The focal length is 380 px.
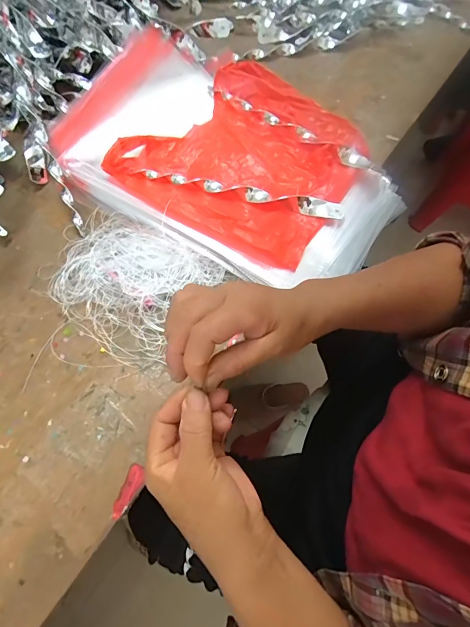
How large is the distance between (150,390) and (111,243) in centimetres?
18.4

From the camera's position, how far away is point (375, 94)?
1.946ft

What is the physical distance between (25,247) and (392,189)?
48.7 centimetres

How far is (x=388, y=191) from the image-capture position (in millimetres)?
504

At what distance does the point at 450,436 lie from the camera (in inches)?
10.68

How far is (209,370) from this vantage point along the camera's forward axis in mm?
270

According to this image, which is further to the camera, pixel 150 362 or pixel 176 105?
pixel 176 105

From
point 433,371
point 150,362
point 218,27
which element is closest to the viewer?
point 433,371

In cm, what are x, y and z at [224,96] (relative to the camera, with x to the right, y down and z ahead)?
(-1.6, -32.4, 55.5)

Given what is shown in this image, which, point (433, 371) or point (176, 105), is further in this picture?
point (176, 105)

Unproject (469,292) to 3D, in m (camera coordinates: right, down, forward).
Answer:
(0.216, -0.019, 0.349)

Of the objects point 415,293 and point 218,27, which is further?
point 218,27

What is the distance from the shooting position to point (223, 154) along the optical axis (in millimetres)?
510

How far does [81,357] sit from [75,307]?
0.200 ft

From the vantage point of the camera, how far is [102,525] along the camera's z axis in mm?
345

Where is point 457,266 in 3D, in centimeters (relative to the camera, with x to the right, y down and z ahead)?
(20.2, -4.2, 34.3)

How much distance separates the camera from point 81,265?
0.45 m

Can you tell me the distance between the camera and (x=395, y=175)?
5.121 feet

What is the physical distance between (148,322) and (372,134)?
433 millimetres

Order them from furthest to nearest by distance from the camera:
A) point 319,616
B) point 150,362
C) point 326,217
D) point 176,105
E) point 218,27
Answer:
point 218,27 → point 176,105 → point 326,217 → point 150,362 → point 319,616

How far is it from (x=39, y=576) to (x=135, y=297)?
271 mm

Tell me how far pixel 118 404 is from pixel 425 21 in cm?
80.4

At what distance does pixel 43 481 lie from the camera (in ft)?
1.18
